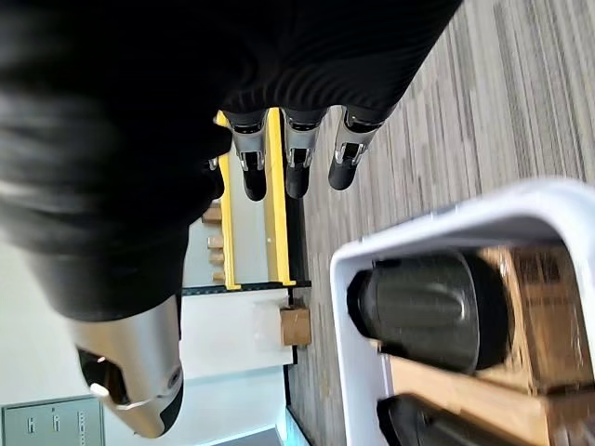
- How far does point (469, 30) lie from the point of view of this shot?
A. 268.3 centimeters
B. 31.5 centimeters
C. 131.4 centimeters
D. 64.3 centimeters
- D.
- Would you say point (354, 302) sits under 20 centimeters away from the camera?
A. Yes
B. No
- B.
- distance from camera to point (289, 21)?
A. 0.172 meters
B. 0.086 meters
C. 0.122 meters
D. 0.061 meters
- D.
